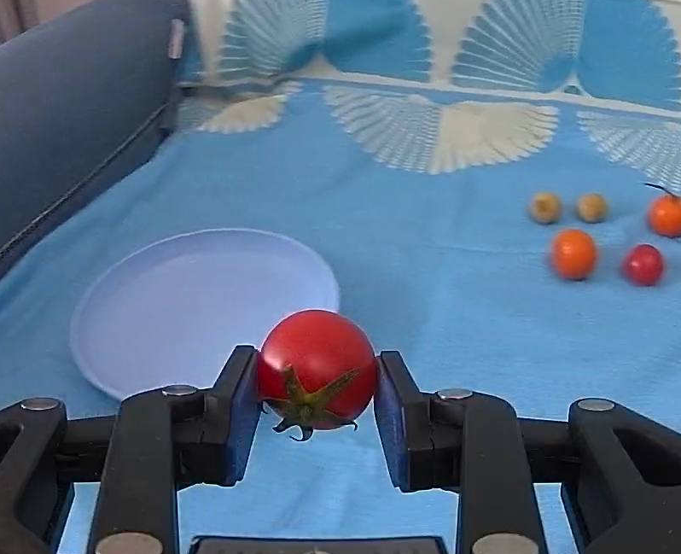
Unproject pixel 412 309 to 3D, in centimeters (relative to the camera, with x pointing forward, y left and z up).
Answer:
(46.4, -5.2, -2.4)

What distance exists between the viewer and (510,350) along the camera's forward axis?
0.42 metres

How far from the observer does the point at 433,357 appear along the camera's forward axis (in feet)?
1.39

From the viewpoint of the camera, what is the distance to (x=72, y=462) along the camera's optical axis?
88 millimetres

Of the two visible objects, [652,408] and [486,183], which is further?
[486,183]

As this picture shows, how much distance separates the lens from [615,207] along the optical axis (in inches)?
20.77

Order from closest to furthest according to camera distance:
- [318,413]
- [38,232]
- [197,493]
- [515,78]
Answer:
1. [318,413]
2. [197,493]
3. [38,232]
4. [515,78]

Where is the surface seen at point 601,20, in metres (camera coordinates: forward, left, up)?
(0.623, -0.291, 0.276)

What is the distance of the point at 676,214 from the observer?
18.72 inches

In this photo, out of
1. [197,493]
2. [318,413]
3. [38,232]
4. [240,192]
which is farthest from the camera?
[240,192]

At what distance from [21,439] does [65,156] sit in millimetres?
558

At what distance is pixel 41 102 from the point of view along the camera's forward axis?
1.812 ft

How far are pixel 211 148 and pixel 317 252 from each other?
212mm

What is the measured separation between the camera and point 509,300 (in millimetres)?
459

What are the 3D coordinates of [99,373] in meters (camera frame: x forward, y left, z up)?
(0.411, 0.163, -0.068)

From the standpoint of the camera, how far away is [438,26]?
0.68m

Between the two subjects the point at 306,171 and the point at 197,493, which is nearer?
the point at 197,493

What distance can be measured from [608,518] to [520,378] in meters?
0.34

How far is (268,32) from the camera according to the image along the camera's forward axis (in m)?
0.70

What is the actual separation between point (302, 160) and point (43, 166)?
255mm

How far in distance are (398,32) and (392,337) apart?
0.40 metres

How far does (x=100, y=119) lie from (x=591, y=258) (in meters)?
0.49

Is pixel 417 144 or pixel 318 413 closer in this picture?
pixel 318 413
